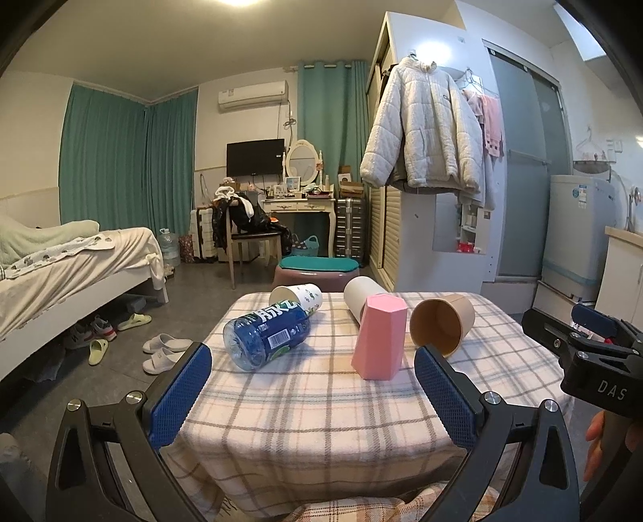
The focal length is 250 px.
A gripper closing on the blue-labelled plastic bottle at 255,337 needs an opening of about seven centimetres.
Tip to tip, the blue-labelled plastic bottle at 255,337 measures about twelve centimetres.
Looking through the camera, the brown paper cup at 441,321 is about thirty-seven centimetres away.
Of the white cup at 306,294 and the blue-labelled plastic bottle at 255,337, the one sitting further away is the white cup.
